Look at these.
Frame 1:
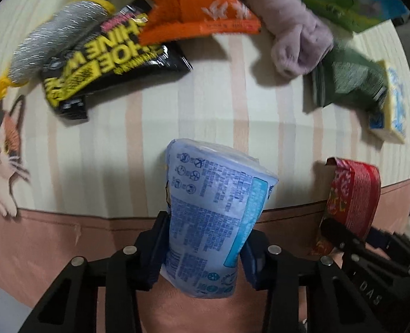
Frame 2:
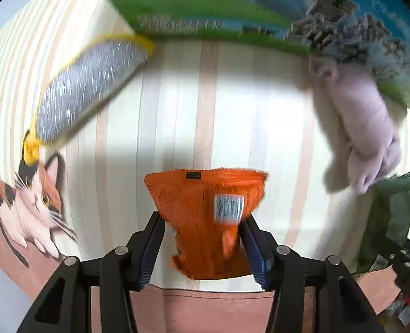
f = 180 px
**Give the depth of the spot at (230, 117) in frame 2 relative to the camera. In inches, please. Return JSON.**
{"answer_in": 4.3}

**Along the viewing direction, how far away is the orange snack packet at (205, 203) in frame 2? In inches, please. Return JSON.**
{"answer_in": 3.5}

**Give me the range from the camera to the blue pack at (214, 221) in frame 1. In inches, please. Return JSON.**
{"answer_in": 3.3}

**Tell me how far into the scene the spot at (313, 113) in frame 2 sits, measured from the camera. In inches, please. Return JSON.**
{"answer_in": 4.2}

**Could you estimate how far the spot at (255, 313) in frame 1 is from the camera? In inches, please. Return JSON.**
{"answer_in": 6.0}

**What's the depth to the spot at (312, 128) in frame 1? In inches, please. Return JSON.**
{"answer_in": 5.1}

